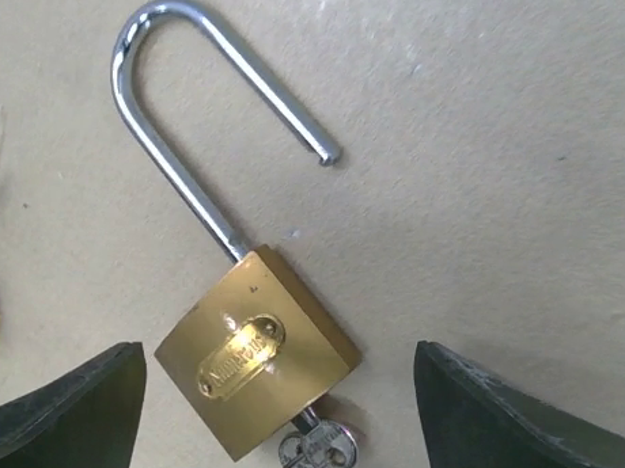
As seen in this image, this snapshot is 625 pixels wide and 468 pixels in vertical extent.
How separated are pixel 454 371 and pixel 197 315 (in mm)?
85

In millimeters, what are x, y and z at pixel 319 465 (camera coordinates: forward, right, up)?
(180, 2, -72)

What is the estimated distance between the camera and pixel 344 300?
173 mm

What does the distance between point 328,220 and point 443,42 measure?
56 mm

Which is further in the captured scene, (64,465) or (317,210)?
(317,210)

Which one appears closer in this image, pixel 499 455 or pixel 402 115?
pixel 499 455

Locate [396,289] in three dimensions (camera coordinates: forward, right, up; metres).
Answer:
(0.166, 0.023, -0.016)

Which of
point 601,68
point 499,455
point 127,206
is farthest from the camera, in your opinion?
point 127,206

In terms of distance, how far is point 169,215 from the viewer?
196 mm

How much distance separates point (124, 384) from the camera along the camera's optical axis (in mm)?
124

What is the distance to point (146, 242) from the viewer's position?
0.666 ft

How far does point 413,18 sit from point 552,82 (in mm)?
37

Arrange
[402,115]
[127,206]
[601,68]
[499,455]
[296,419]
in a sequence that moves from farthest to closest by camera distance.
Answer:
[127,206] > [296,419] > [402,115] > [601,68] > [499,455]

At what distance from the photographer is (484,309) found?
156 mm

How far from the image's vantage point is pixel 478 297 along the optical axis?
0.156m

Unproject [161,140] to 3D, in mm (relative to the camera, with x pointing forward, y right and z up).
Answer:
(190, -49, 30)

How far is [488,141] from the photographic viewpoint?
149 mm

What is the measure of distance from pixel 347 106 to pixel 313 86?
0.012 m

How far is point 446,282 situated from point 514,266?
0.018 metres

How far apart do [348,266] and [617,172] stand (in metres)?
0.072

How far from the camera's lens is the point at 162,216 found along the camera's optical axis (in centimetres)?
19.8

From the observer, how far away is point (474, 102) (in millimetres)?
149

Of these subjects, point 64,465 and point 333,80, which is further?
point 333,80
